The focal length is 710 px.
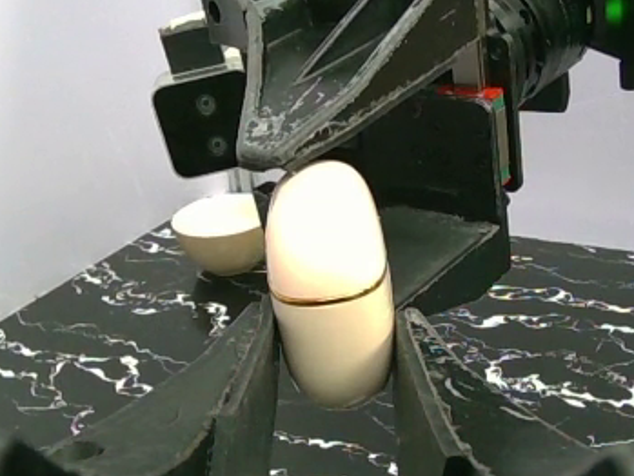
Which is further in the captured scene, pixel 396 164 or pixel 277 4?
pixel 396 164

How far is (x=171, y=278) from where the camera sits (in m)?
0.789

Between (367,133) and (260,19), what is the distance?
2.08 inches

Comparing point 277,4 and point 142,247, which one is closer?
point 277,4

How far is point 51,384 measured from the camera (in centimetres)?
63.0

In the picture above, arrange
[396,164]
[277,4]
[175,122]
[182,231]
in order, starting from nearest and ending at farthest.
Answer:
[277,4]
[396,164]
[175,122]
[182,231]

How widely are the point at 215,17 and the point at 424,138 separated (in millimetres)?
83

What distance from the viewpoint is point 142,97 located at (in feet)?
2.875

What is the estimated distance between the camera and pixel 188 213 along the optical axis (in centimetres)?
80.2

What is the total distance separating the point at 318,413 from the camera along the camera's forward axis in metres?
0.554

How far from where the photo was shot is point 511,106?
21.8 centimetres

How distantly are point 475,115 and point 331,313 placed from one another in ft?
0.330

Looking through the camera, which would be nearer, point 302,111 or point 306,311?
point 306,311

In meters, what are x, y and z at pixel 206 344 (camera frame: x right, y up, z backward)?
(-0.102, -0.098, -0.662)

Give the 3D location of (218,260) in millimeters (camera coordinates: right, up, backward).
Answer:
(-103, -24, -752)

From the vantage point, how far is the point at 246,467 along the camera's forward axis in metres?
0.092

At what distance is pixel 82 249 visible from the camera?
2.724ft

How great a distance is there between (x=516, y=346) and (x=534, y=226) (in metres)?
0.284

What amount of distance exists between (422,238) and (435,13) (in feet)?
0.215

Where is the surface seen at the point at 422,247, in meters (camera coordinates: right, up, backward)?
(0.030, -0.003, -0.203)

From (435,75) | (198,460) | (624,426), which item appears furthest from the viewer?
(624,426)

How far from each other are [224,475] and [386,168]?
169 mm

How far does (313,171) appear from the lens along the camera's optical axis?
139 millimetres
